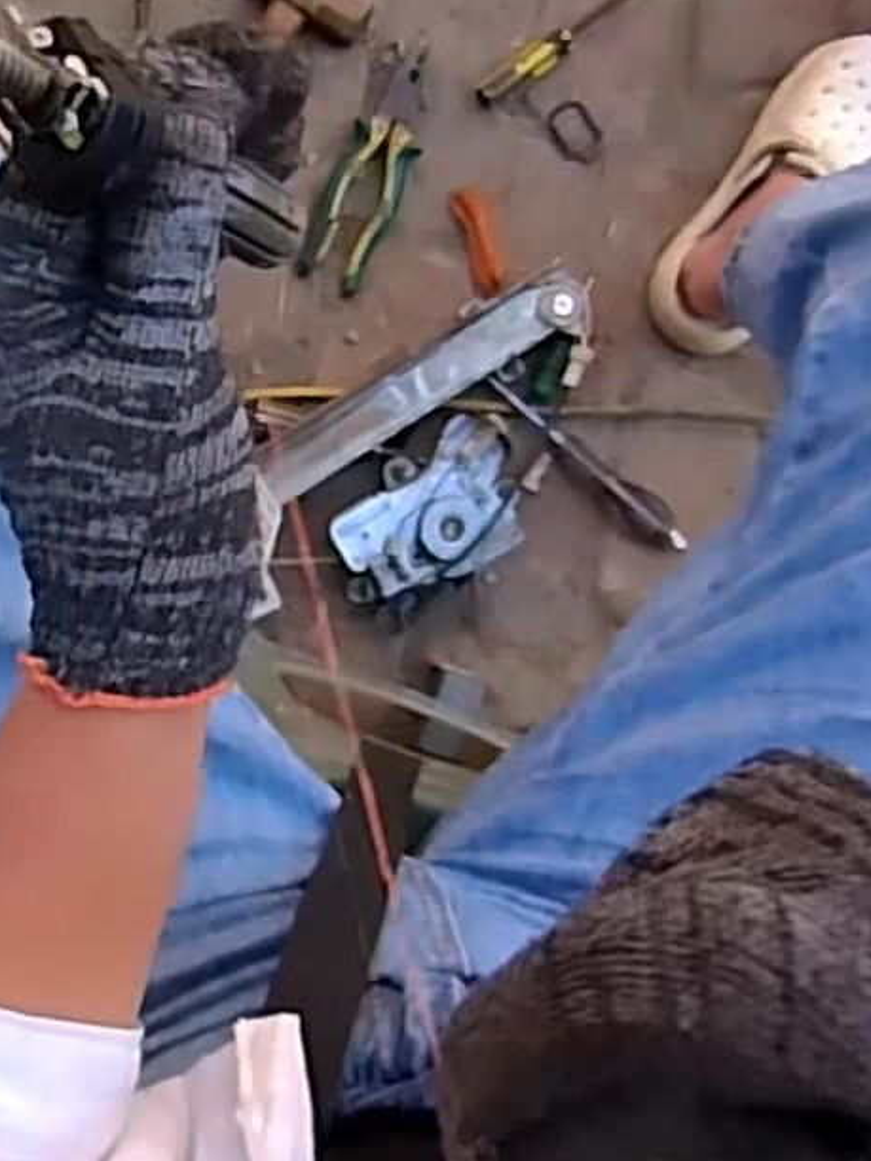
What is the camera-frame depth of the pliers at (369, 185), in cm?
93.0
